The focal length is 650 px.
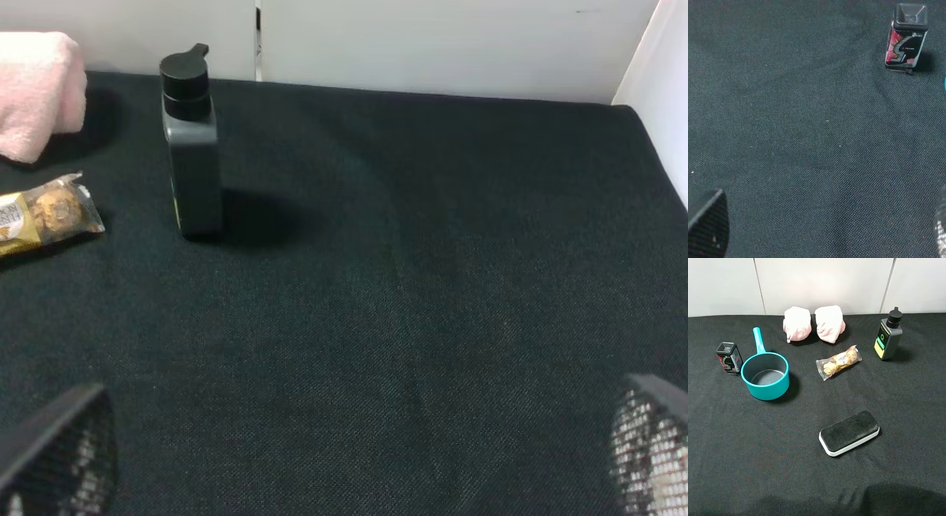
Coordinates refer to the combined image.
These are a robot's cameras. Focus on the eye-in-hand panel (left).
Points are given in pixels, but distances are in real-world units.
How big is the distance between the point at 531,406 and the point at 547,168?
27.1 cm

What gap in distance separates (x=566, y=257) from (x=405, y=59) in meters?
0.280

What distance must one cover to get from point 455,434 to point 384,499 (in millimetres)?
65

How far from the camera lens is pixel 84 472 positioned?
0.317 ft

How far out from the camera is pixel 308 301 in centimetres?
48.6

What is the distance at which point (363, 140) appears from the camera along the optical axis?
0.631m

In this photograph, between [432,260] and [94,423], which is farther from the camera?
[432,260]

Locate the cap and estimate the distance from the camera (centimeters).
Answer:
(185, 79), 43.2 centimeters

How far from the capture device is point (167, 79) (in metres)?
0.433

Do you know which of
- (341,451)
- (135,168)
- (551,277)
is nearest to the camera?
(341,451)

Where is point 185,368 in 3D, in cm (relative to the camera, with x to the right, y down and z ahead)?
(-10.5, 7.1, 43.6)

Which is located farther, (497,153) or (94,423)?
(497,153)

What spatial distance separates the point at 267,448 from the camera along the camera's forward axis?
403 millimetres

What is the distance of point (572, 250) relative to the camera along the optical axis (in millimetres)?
550

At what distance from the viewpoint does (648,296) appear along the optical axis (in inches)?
20.47

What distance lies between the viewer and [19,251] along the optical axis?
1.610 feet

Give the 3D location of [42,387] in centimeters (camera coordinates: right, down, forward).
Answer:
(-19.1, 8.0, 41.7)

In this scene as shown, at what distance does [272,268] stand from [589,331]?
0.245 m
